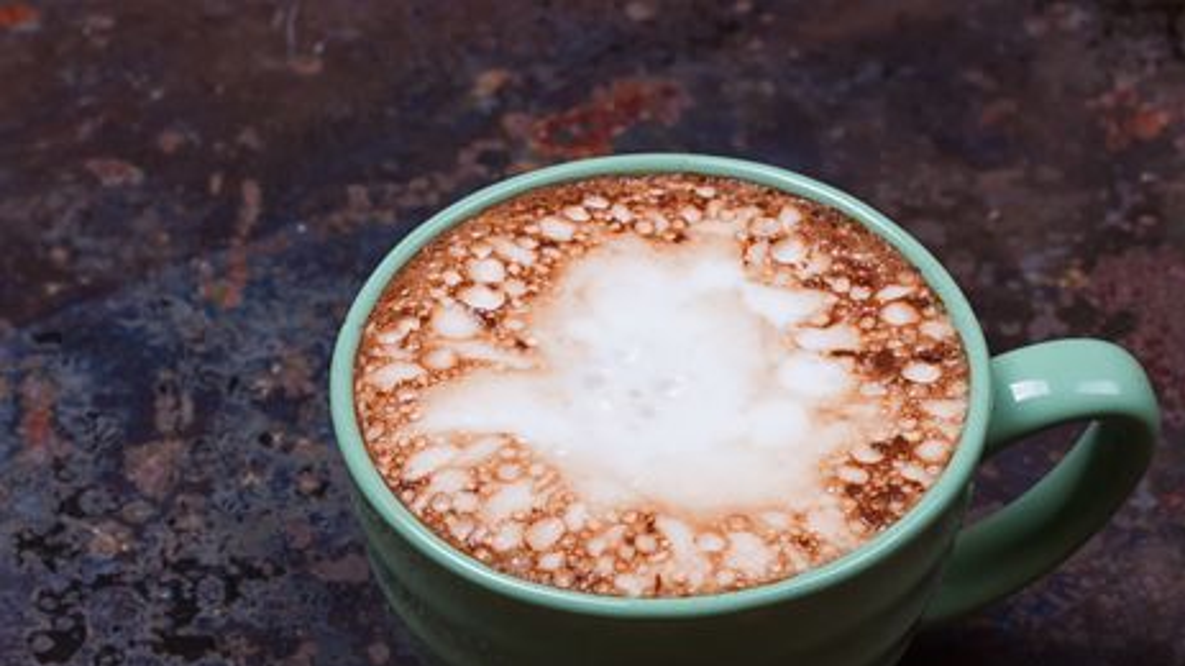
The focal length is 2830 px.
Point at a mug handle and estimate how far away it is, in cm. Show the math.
Pixel: (1068, 482)
Edges: (945, 623), (1117, 347)
Span in pixels = √((1117 − 945)² + (623 − 347)²) = 325 px
Real span ≈ 5.5 cm
Distance from the camera = focal length × real span ÷ span in pixels = 2830 × 5.5 ÷ 325 = 47.9 cm
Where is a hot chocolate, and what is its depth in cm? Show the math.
Pixel: (659, 385)
Edges: (357, 385), (966, 385)
Span in pixels = 966 − 357 = 609 px
Real span ≈ 9.8 cm
Distance from the camera = focal length × real span ÷ span in pixels = 2830 × 9.8 ÷ 609 = 45.5 cm
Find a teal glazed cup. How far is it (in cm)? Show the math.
Pixel: (746, 639)
Edges: (423, 654), (1153, 439)
Span in pixels = √((1153 − 423)² + (654 − 439)²) = 761 px
Real span ≈ 11.9 cm
Distance from the camera = focal length × real span ÷ span in pixels = 2830 × 11.9 ÷ 761 = 44.3 cm
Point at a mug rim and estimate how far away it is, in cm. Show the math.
Pixel: (684, 600)
Edges: (331, 400), (986, 390)
Span in pixels = √((986 − 331)² + (400 − 390)²) = 655 px
Real span ≈ 10.1 cm
Distance from the camera = focal length × real span ÷ span in pixels = 2830 × 10.1 ÷ 655 = 43.6 cm
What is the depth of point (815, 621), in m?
0.430
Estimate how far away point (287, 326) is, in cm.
57.4
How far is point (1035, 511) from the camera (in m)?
0.488
